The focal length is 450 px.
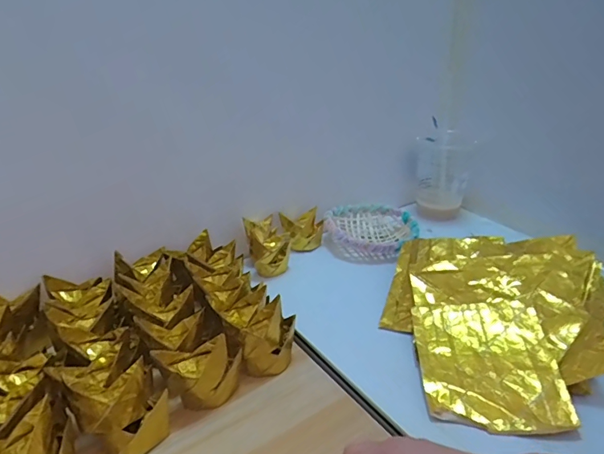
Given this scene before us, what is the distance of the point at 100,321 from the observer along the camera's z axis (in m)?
0.413

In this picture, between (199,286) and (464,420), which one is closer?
(464,420)

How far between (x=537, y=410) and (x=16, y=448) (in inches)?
15.11

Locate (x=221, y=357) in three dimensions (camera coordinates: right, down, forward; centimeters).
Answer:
(-6.6, 10.8, 36.9)

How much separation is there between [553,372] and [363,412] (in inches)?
6.32

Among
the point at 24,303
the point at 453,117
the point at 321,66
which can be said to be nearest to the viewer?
the point at 24,303

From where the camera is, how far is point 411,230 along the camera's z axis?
2.027ft

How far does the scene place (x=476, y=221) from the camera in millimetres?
670

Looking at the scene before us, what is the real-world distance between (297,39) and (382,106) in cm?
18.9

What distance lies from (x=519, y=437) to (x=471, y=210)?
42.8 centimetres

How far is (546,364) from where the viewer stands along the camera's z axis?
37.9 centimetres

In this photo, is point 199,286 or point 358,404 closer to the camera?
point 358,404

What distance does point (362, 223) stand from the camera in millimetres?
656

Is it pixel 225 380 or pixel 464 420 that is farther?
pixel 225 380

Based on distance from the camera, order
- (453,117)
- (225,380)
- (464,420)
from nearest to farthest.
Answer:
(464,420)
(225,380)
(453,117)

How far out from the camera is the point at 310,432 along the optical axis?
0.366 metres

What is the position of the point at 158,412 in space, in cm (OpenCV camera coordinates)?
(-11.1, 14.3, 34.5)

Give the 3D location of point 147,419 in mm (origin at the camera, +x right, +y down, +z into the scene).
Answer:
(-118, 147, 343)

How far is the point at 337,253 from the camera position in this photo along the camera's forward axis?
603mm

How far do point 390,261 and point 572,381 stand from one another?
250 mm

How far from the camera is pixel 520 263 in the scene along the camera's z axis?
18.65 inches

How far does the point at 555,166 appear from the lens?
1.602 feet

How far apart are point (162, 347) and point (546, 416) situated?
31.3 cm
